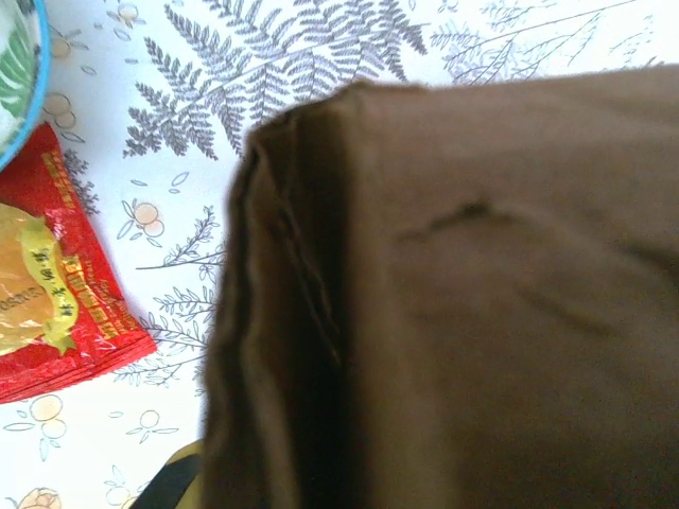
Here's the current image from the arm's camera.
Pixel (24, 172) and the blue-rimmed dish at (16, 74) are 3.9 cm apart.
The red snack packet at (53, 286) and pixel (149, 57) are 10.9 cm apart.
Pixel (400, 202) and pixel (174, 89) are 11.9 cm apart.
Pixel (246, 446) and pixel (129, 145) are 16.2 cm apart.
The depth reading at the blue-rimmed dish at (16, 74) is 16.5 cm.
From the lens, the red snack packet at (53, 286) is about 16.9 cm away.
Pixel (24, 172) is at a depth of 16.7 cm.
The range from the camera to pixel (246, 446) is 7.2 cm.
